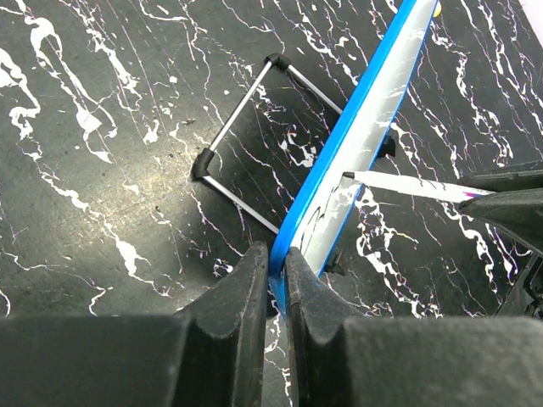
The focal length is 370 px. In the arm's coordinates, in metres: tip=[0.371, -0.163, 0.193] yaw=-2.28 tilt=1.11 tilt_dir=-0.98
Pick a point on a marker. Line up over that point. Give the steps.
Marker: at (416, 186)
Spot straight below the gripper: (178, 258)
Error right in the picture ≈ 0.091 m
Error up in the picture ≈ 0.038 m
Picture right, in the arm's axes = (cos(yaw), sin(yaw)) = (cos(-2.28), sin(-2.28)) = (-0.651, -0.759)
Picture up, in the arm's axes = (-sin(yaw), cos(yaw)) = (0.759, -0.651)
Move = error right × picture right + error up × picture up = 0.091 × (-0.651, -0.759) + 0.038 × (0.759, -0.651) = (-0.030, -0.094) m
Goal = tip + move = (0.371, -0.163) + (-0.030, -0.094) = (0.341, -0.257) m
Distance to move = √((-0.030)² + (-0.094)²) = 0.099 m
Lined up already (within 0.02 m)? 0.099 ≥ 0.02, so no
